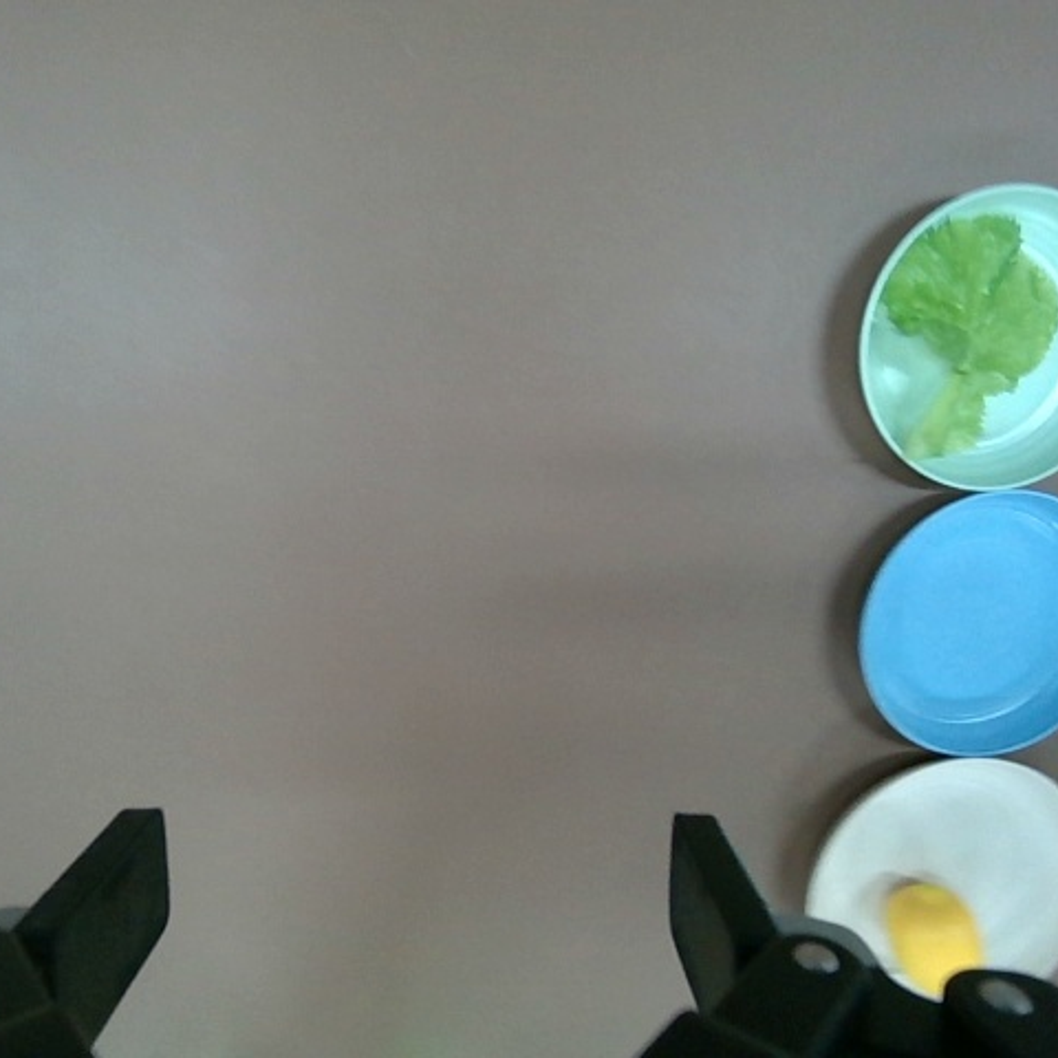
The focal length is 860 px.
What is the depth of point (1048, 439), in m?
0.59
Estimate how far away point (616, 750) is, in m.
0.62
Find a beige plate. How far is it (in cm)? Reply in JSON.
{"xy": [1028, 838], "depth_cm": 65.7}
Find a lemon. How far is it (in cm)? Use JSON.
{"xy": [929, 933], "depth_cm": 62.5}
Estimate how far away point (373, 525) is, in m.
0.57
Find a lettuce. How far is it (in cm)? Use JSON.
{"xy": [970, 320], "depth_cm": 56.8}
